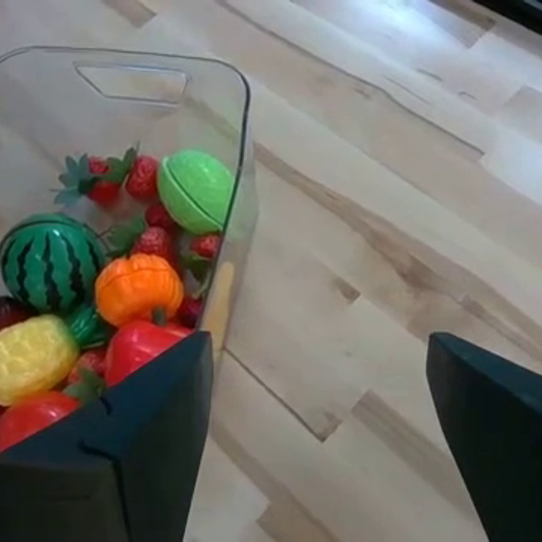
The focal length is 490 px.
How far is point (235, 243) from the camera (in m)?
0.32
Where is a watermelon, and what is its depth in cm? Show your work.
Position in the image: (53, 259)
Opposite edges: (1, 246), (95, 278)
Apparent size = √((95 − 1)² + (278 − 246)²) = 99 px
True size ≈ 5.8 cm
Depth = focal length × true size ÷ apparent size = 490 × 5.8 ÷ 99 = 28.7 cm
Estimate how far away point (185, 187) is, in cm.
31.6
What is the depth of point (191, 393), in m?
0.09
